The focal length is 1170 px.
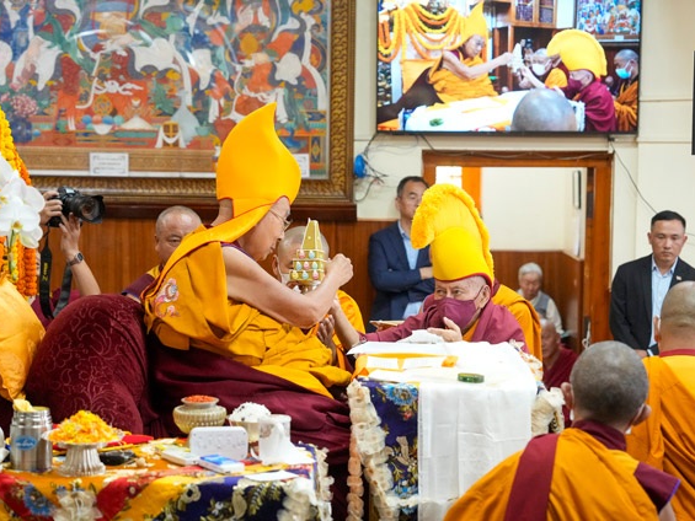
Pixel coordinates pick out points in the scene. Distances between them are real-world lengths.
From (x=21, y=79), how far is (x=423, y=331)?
15.4ft

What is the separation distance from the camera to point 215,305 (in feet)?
13.2

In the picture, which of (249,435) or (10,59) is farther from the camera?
(10,59)

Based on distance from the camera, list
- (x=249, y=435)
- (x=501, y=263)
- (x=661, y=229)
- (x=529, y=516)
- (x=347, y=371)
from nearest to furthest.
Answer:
1. (x=529, y=516)
2. (x=249, y=435)
3. (x=347, y=371)
4. (x=661, y=229)
5. (x=501, y=263)

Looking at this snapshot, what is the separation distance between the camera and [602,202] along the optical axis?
8.38m

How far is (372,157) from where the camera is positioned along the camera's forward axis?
8.24m

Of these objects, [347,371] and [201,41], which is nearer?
[347,371]

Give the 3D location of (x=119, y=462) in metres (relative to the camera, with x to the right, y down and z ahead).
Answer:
(-0.62, 0.55, 3.20)

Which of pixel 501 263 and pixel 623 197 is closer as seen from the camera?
pixel 623 197

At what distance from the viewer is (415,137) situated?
824 cm

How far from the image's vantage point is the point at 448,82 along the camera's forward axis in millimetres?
8180

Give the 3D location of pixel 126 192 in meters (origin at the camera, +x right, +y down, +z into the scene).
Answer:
(-1.54, -0.47, 8.14)

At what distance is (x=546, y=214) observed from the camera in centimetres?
1118

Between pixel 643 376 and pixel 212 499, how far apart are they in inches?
44.9

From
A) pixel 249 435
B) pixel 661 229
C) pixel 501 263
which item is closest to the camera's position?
pixel 249 435

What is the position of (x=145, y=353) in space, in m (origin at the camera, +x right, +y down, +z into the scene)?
(-0.72, 0.33, 4.20)

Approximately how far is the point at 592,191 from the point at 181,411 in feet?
18.6

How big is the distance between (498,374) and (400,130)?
4452 millimetres

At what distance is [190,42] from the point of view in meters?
8.09

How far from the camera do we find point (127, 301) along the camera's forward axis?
4.21 m

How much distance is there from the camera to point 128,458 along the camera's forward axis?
322 cm

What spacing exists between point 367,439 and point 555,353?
143 inches

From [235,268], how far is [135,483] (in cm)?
118
